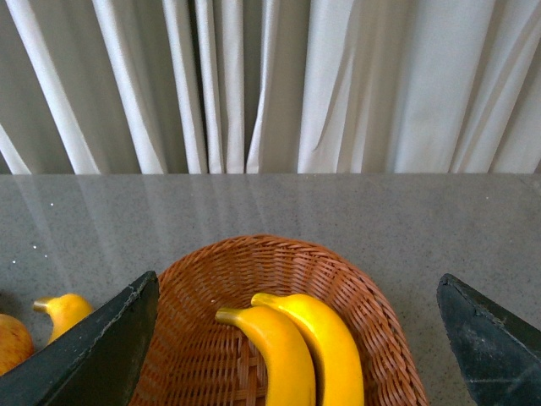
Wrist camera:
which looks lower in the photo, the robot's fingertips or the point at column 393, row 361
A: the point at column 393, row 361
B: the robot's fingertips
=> A
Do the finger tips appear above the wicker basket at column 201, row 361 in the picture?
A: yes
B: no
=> A
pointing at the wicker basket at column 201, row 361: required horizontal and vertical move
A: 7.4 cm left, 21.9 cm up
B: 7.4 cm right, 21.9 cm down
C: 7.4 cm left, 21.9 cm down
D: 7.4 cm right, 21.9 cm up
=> C
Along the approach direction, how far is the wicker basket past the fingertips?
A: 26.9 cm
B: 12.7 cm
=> B
